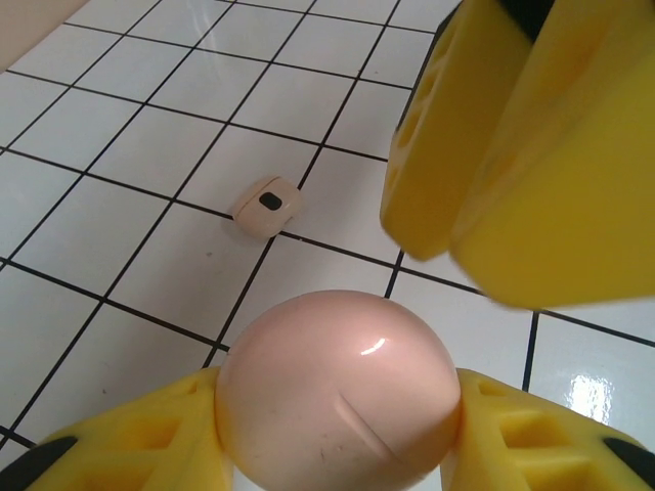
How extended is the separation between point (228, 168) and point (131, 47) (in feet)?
0.802

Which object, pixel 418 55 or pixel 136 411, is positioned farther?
pixel 418 55

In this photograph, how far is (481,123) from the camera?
0.303ft

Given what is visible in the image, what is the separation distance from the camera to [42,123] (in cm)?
41.6

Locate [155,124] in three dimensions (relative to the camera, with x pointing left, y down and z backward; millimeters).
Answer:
(171, -124, -403)

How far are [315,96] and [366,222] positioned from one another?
16.2 cm

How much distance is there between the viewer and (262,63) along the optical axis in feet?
1.451

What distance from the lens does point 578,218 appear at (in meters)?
0.048

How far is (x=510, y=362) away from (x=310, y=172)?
0.216 metres

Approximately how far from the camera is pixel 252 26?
0.483 m

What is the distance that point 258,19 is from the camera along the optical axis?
0.488 metres

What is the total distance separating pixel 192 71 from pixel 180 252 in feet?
0.768

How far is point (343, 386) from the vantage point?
0.224 feet

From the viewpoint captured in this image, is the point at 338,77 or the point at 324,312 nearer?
the point at 324,312

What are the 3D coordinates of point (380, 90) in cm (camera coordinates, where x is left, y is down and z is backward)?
(-5.5, -15.8, -40.6)

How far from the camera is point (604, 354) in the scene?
26.1 cm

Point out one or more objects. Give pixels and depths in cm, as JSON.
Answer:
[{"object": "earbud", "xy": [267, 204], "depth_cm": 31.2}, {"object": "salmon-pink charging case", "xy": [338, 394], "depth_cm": 6.8}]

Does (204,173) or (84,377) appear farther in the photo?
(204,173)
